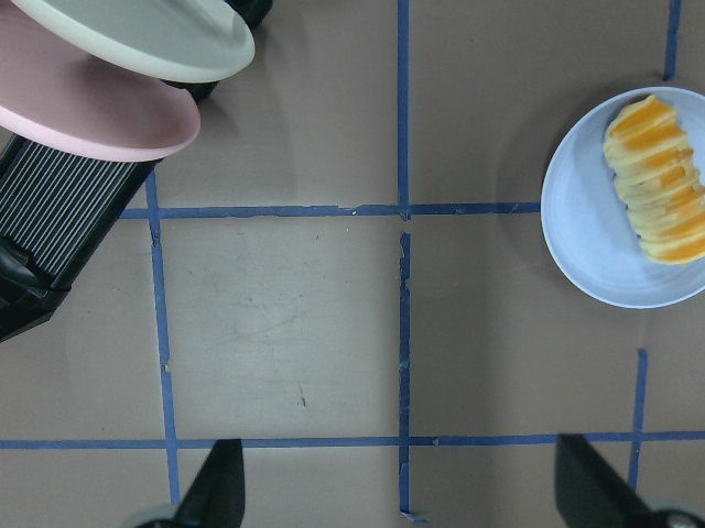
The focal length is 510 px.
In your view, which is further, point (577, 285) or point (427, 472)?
point (427, 472)

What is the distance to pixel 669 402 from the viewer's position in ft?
1.716

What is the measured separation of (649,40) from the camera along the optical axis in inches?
18.24

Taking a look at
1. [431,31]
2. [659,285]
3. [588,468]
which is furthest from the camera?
[659,285]

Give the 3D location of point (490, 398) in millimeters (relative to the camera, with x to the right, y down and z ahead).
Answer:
(137, 139, 522)

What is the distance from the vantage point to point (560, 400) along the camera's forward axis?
52.2cm

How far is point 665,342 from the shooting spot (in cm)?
51.3

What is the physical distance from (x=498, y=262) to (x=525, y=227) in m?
0.043

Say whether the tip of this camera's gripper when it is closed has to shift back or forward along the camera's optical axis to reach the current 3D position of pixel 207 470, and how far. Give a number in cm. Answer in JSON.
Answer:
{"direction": "back", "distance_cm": 3.5}

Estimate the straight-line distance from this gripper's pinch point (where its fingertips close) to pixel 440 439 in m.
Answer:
0.397

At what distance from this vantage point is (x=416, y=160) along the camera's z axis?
0.481 meters

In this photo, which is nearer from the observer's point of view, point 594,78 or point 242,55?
point 242,55

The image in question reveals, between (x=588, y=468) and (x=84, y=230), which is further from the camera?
(x=84, y=230)

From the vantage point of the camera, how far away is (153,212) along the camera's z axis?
19.27 inches

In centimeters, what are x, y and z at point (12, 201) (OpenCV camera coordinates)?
(-31.5, -5.6, 46.4)

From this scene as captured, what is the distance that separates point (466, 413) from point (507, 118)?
0.296 meters

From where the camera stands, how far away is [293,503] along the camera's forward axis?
0.543 metres

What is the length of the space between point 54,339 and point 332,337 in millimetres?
279

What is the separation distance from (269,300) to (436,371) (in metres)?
0.183

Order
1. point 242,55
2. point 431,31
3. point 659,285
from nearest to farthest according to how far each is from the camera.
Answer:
point 242,55, point 431,31, point 659,285

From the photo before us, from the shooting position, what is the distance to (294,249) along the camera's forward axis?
49.6 cm

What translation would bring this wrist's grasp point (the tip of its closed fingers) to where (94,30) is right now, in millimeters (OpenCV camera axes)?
(-168, -197, 142)

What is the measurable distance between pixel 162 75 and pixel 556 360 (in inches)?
17.23

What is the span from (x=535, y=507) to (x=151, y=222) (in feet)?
1.622

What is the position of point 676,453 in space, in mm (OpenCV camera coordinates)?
(335, 201, 532)

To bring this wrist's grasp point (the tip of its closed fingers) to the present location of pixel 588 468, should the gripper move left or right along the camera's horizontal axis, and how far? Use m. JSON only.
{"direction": "right", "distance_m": 0.045}

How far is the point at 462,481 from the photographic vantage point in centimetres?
53.8
